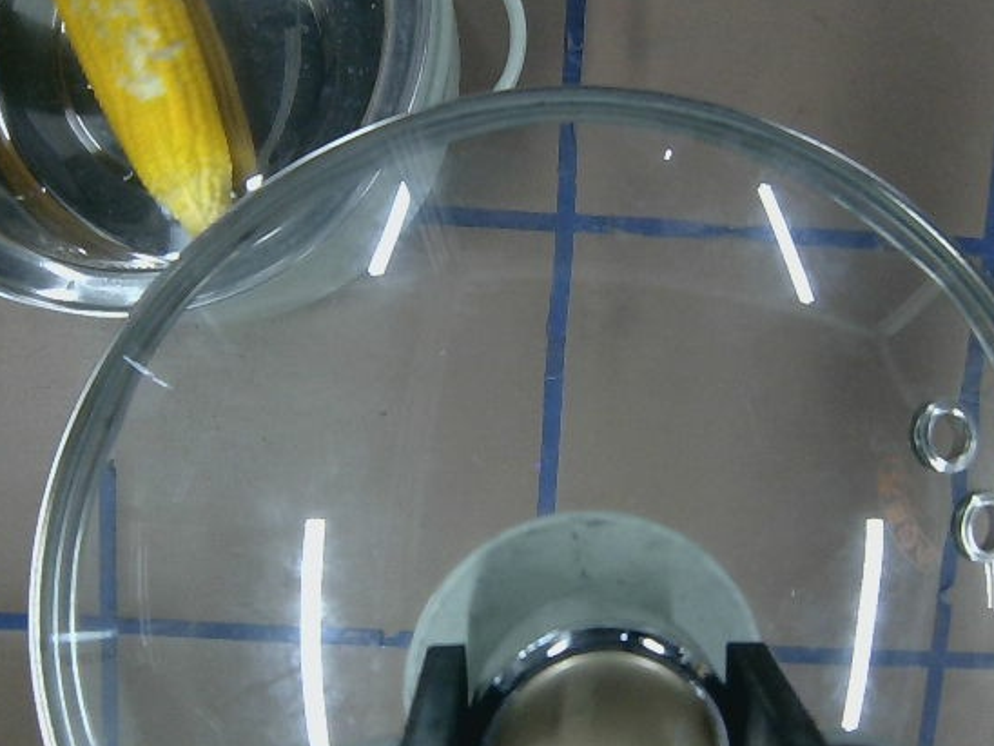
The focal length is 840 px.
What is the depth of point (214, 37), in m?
0.372
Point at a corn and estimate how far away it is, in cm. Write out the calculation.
Position in the image: (133, 6)
Endpoints: (98, 100), (219, 48)
Size in pixels = √((219 − 98)² + (100 − 48)²) = 132 px
Actual size ≈ 5.6 cm
Distance = focal length × actual size ÷ size in pixels = 840 × 5.6 ÷ 132 = 35.6 cm
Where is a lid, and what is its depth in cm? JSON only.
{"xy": [648, 305], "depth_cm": 45.5}
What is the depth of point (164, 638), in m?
0.413
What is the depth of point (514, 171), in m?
0.448
